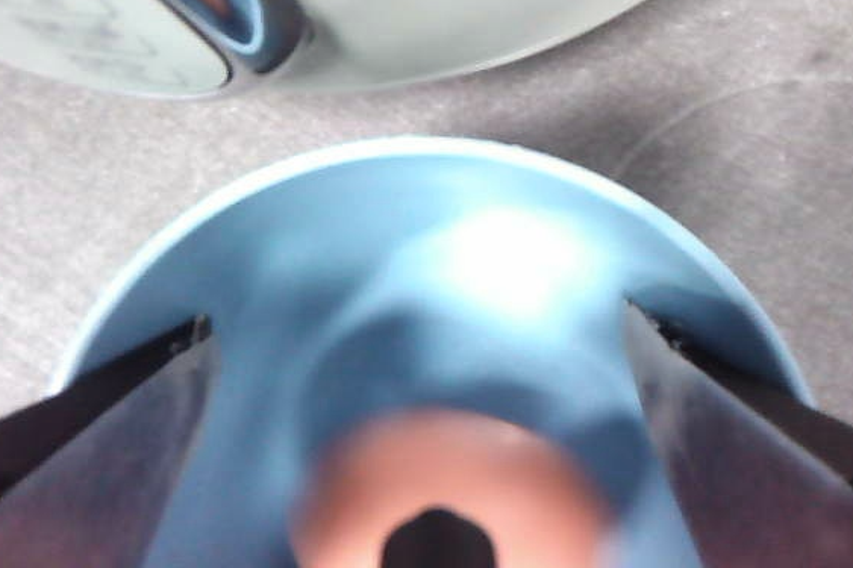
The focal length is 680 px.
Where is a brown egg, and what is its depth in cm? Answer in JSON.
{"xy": [446, 494], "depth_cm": 12.0}
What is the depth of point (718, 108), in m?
0.16
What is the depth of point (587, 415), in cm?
13.5
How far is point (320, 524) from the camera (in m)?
0.12
